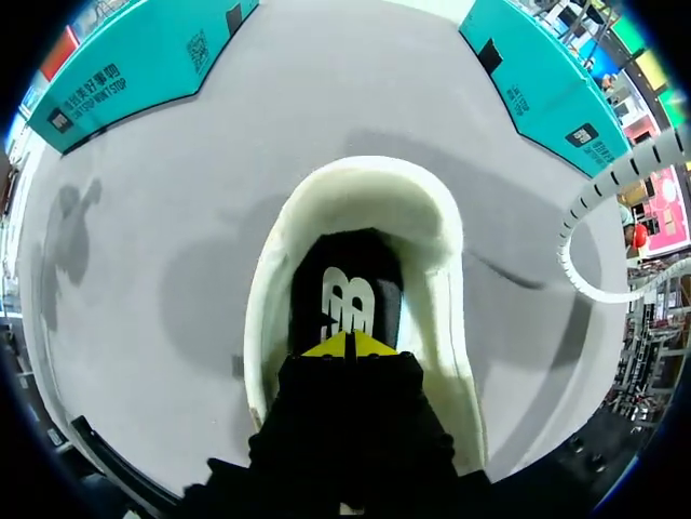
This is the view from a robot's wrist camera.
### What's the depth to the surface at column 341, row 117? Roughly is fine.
I'd say 7 inches.

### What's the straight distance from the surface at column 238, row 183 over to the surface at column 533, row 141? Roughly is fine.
15 inches or so.

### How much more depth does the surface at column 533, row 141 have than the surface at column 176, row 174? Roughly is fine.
Around 3 inches deeper.

